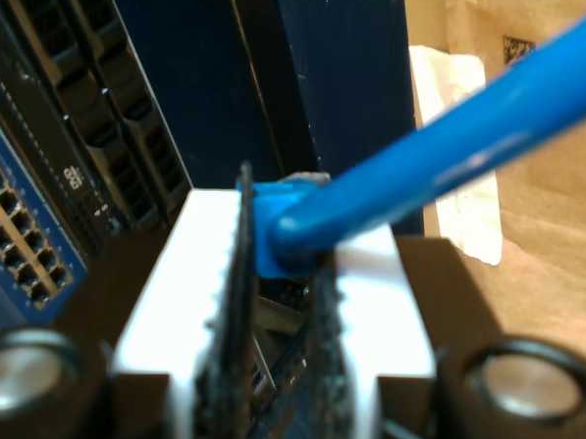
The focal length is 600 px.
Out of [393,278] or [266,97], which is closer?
[393,278]

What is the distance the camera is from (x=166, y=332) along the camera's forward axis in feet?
0.233

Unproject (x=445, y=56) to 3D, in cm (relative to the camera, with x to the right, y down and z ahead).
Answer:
(8.9, -9.5, 34.8)

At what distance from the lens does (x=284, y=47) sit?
1.508ft

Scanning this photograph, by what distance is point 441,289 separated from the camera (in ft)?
0.264

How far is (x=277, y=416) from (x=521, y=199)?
0.299 meters

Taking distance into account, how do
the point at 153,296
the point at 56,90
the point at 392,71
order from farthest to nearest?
1. the point at 392,71
2. the point at 56,90
3. the point at 153,296

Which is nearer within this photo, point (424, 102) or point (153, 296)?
point (153, 296)

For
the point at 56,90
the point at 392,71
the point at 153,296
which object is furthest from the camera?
the point at 392,71

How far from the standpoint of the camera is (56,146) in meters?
0.317

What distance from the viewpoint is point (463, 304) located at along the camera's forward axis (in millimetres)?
77

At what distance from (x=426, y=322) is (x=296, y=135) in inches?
17.00

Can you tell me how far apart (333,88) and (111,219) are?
209mm

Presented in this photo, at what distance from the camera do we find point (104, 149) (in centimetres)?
33.9

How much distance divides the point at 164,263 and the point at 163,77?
0.330 metres

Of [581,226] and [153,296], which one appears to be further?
[581,226]

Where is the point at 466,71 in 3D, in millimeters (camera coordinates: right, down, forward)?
(100, -86, 344)

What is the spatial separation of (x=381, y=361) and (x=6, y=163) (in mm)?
286

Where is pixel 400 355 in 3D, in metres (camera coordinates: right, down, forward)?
(0.012, 0.015, 0.068)

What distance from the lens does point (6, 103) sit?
0.961 ft

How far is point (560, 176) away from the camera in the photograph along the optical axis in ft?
1.163

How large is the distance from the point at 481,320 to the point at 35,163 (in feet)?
0.941

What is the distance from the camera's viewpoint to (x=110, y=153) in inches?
13.49
